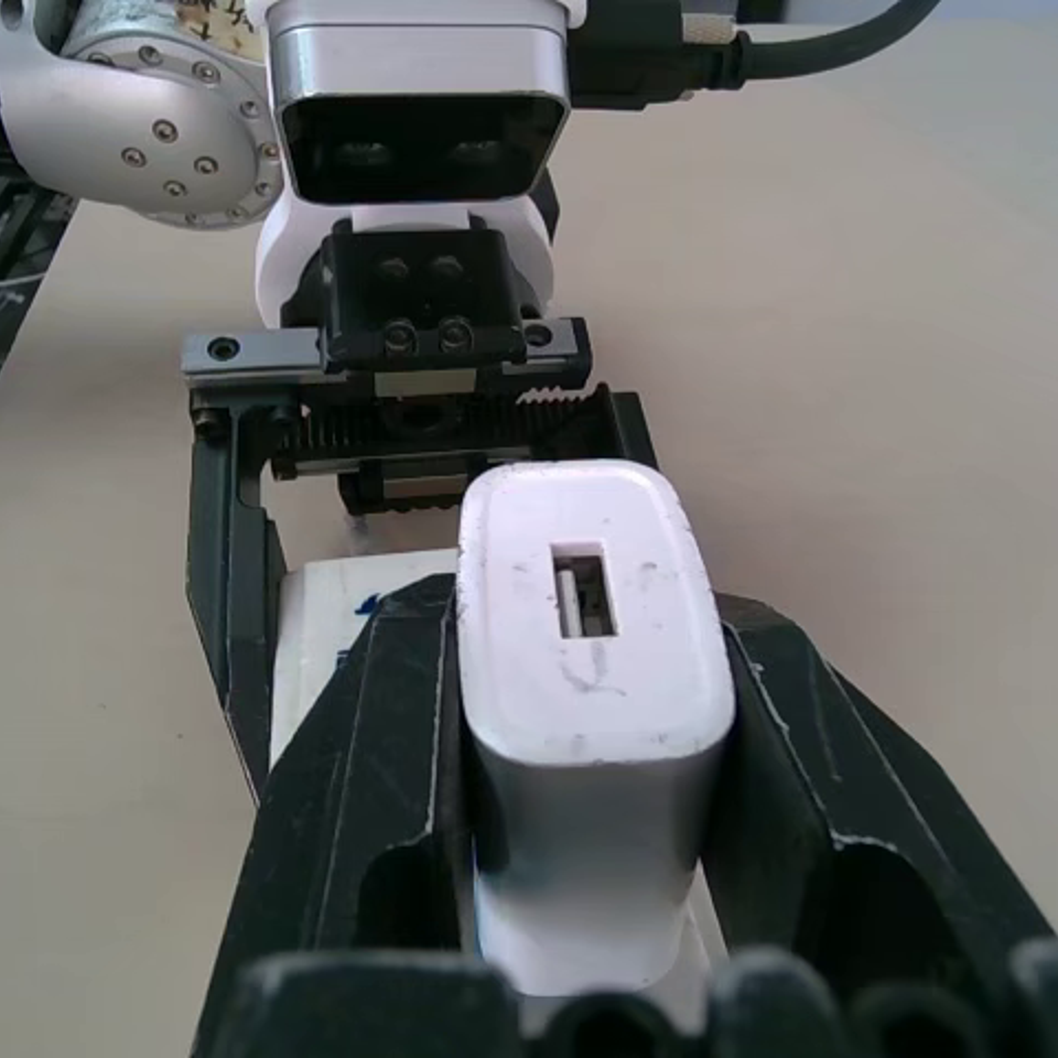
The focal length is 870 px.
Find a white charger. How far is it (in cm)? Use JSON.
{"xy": [594, 666], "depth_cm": 7.1}
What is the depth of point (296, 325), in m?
0.182
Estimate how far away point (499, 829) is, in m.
0.073
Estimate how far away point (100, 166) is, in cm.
21.9
